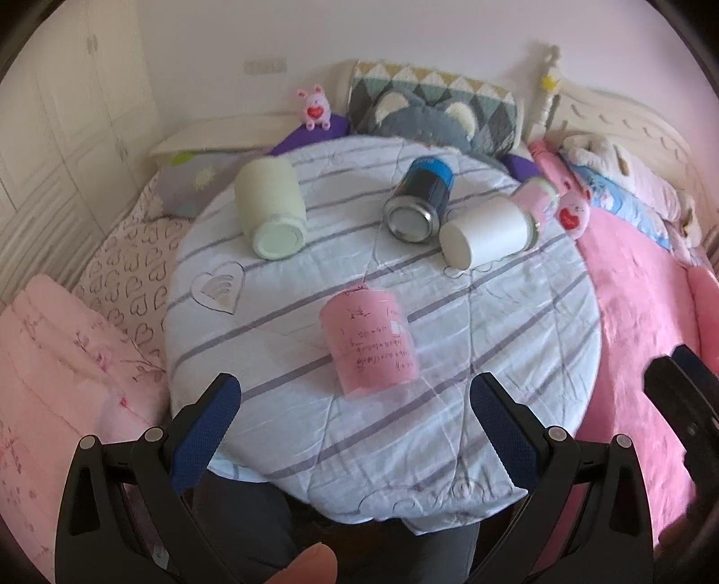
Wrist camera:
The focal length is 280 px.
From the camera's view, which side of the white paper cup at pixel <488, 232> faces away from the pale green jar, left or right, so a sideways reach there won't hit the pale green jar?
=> right
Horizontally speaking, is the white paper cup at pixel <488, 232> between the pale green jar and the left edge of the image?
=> no
